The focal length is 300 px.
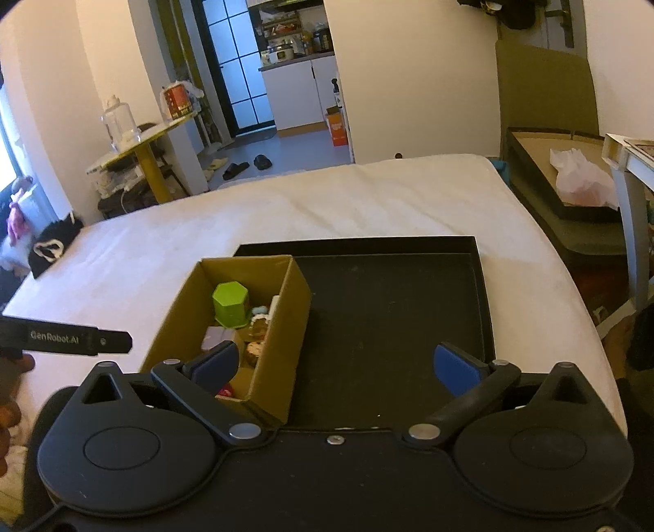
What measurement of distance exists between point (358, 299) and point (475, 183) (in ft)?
1.34

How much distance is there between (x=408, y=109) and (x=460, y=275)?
54.05 inches

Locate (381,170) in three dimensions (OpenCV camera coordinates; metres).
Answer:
(0.118, -0.255, 0.745)

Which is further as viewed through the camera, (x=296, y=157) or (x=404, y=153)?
(x=296, y=157)

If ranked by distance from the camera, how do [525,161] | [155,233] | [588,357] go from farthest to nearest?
1. [155,233]
2. [525,161]
3. [588,357]

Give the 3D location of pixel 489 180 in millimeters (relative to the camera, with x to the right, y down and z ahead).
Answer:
(347, -203, 609)

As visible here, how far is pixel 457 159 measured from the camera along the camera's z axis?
0.71 metres

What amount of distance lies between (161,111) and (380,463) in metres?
2.03

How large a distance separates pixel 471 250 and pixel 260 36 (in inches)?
123.87

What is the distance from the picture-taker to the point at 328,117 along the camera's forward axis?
2.08 meters

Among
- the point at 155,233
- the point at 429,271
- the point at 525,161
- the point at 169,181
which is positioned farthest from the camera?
the point at 169,181

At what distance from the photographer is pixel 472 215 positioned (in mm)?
531

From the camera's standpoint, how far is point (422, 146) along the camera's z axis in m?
1.60

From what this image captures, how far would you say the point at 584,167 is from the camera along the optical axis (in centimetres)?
46.9

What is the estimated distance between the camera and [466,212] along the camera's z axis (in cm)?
54.5

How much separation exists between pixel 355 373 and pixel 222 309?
0.19m

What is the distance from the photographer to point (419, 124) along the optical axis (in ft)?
4.96

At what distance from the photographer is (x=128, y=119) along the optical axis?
0.80m

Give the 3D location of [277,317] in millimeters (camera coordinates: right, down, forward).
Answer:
(-62, 51, 321)

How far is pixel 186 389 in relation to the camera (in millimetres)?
70

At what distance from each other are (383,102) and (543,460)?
1.70 meters

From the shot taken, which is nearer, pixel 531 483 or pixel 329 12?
pixel 531 483

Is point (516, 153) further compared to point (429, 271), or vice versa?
point (516, 153)
